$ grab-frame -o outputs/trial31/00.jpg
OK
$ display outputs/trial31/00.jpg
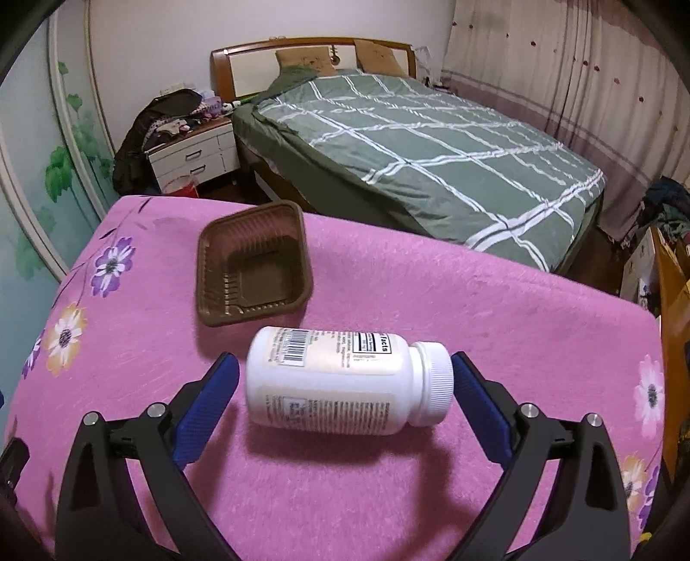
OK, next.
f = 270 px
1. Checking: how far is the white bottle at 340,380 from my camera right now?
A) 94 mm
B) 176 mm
A) 94 mm
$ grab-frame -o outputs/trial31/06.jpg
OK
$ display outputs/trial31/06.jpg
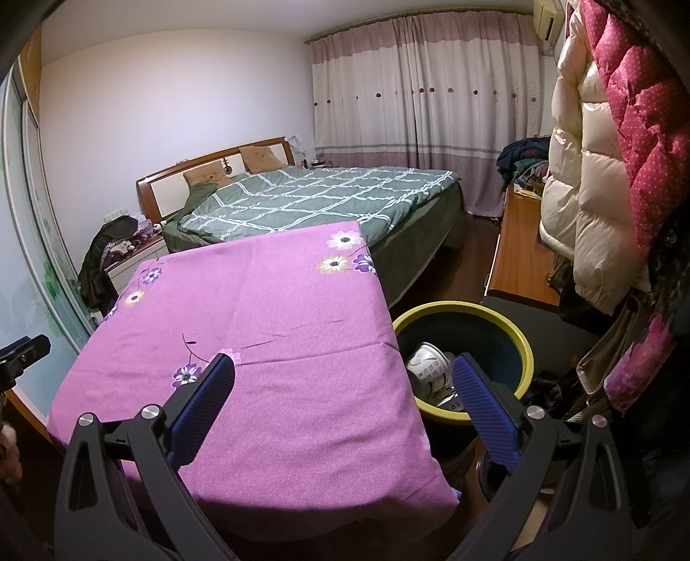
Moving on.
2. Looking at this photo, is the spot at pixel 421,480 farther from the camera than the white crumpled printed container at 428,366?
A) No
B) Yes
A) No
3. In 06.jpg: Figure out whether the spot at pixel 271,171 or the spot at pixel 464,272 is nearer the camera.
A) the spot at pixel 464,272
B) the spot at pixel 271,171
A) the spot at pixel 464,272
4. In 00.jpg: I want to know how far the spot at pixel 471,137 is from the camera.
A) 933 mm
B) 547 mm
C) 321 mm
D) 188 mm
A) 933 mm
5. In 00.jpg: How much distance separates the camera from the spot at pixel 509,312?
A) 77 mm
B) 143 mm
B) 143 mm
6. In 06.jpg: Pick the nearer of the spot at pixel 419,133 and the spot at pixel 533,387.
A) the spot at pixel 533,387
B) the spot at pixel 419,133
A) the spot at pixel 533,387
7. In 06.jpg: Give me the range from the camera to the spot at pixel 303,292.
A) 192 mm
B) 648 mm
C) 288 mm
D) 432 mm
D) 432 mm
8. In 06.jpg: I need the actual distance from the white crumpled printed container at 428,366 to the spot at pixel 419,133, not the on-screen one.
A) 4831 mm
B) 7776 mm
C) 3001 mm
C) 3001 mm
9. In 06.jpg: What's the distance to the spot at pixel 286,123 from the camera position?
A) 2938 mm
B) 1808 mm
A) 2938 mm
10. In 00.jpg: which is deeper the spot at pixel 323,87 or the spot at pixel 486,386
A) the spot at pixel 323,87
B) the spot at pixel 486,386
A) the spot at pixel 323,87
